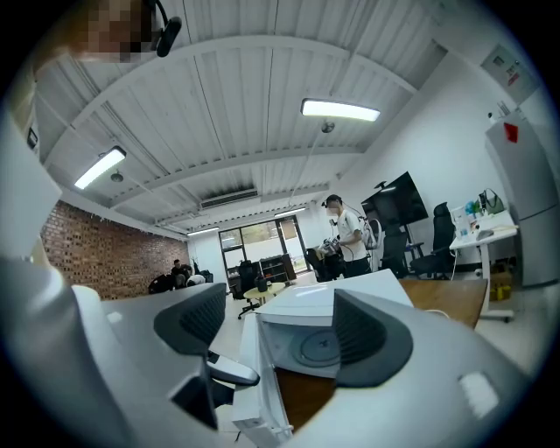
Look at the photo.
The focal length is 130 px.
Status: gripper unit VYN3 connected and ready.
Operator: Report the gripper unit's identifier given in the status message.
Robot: VYN3
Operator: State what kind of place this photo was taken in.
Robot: It is a large indoor workspace with a white ribbed ceiling, a brick wall and office chairs.
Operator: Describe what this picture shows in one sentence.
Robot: A fisheye view from a gripper shows its dark fingertips in front of an open white box-like appliance with a round plate inside, in a bright office-like room with people, chairs and a large dark screen in the background.
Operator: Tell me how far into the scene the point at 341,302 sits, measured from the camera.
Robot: 6.6 centimeters
